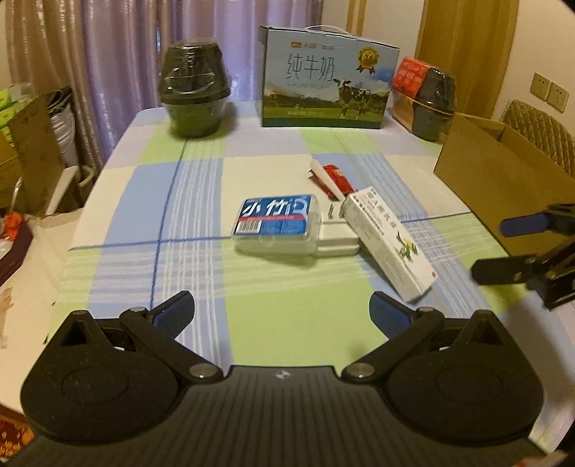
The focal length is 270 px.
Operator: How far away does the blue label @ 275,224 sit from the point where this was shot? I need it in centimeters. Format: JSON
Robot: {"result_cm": 26}
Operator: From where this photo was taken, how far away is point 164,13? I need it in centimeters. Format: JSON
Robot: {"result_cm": 86}
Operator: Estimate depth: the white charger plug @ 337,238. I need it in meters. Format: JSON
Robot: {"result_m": 0.27}
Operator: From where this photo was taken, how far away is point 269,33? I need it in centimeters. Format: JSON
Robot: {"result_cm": 37}
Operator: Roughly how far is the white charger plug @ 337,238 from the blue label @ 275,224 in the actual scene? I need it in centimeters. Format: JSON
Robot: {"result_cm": 7}
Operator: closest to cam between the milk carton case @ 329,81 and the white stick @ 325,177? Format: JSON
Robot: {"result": "white stick"}
